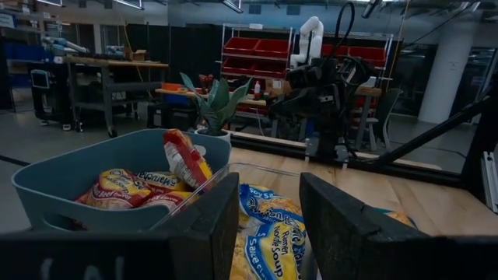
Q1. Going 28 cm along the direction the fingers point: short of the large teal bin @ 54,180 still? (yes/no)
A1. no

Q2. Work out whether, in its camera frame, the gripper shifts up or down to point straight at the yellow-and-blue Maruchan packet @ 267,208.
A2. down

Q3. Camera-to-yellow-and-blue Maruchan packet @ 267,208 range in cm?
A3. around 31.0 cm

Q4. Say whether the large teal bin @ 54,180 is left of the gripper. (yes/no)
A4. yes

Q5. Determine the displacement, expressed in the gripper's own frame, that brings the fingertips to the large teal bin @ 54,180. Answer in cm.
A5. 25.9 cm to the left / 9.7 cm down / 18.3 cm forward

